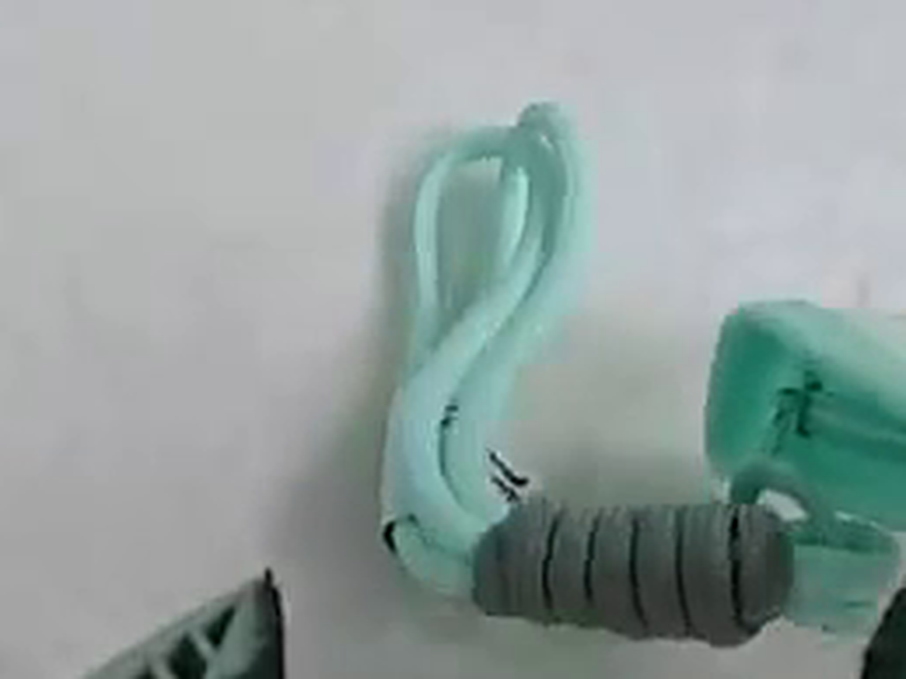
Q1. 2.6 centimetres of clearance, enough for the grey grip near [648, 572]? (Y/N)
A1. Y

Q2. I need the length of the grey grip near [648, 572]. A rough figure will do. Use a full sentence.
A2. A ruler laid along the grey grip near [648, 572] would read about 4 centimetres.

